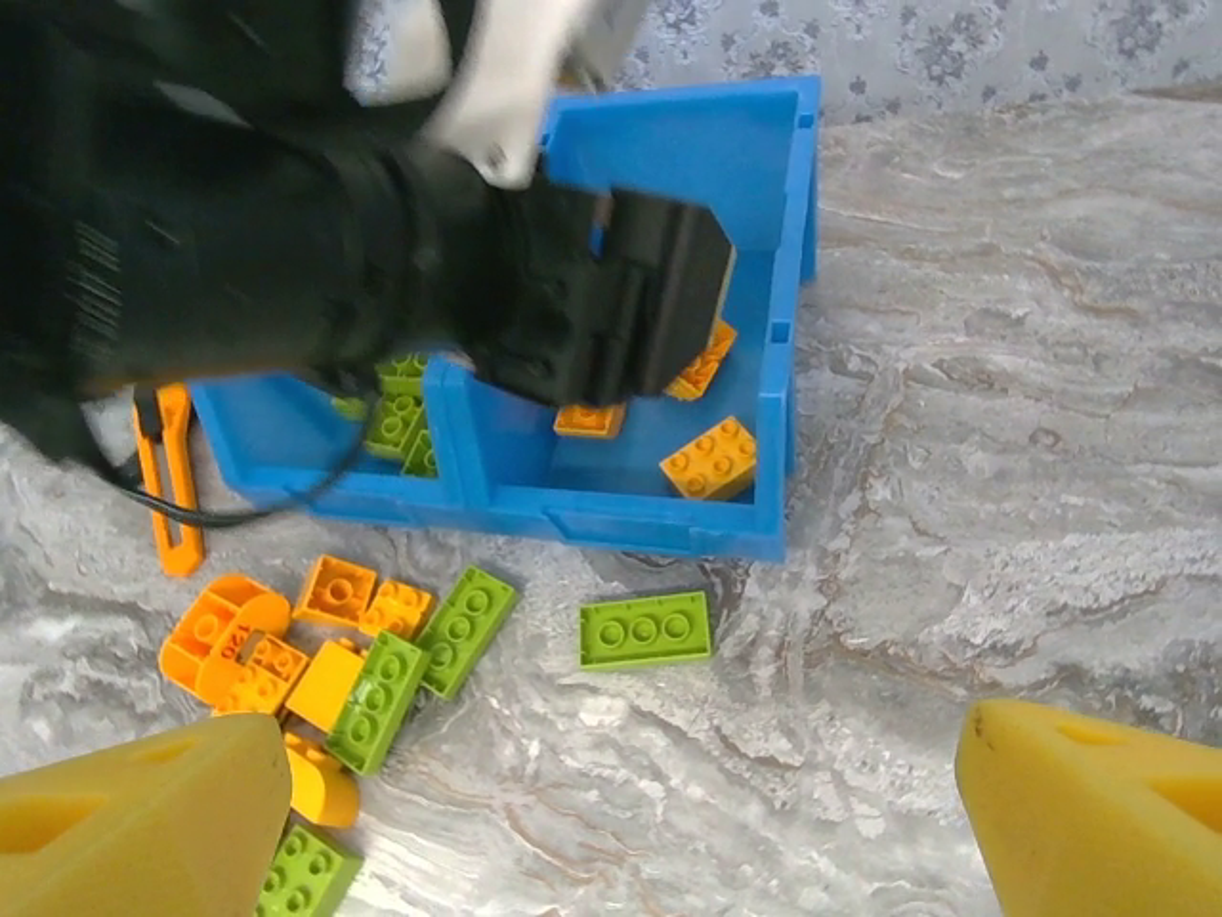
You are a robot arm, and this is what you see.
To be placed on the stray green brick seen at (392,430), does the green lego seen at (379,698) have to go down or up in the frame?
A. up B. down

A

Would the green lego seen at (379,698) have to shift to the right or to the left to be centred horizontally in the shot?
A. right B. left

A

